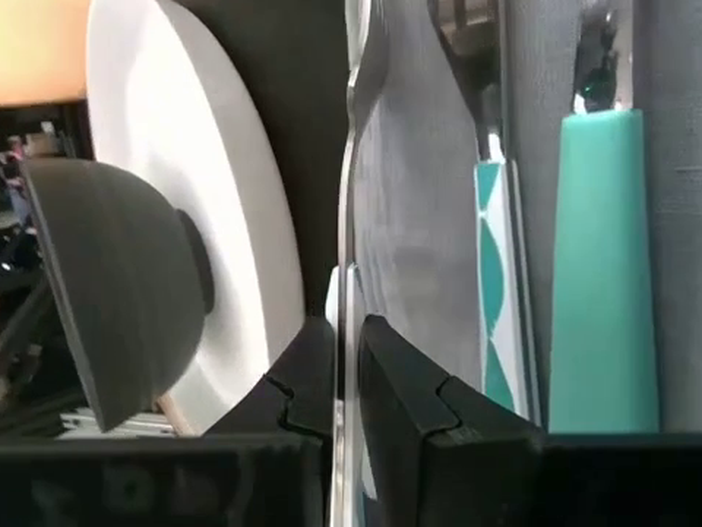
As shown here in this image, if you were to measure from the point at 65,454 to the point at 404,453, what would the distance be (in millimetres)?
46

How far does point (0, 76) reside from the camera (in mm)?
265

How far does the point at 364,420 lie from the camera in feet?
0.294

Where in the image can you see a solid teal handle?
(597,264)

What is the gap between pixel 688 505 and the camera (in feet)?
0.128

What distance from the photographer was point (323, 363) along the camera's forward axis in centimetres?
8.0

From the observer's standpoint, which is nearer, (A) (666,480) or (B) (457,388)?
(A) (666,480)

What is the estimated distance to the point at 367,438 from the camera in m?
0.090

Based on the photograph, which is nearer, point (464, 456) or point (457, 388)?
point (464, 456)

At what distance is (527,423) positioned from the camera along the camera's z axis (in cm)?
6.2

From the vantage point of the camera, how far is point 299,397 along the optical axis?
0.222 ft

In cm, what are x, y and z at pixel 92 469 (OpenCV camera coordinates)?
(-1.9, 1.5, 3.3)

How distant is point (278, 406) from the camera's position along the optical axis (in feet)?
0.214

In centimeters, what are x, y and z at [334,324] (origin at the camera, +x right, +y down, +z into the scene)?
(-0.4, 1.3, 10.2)
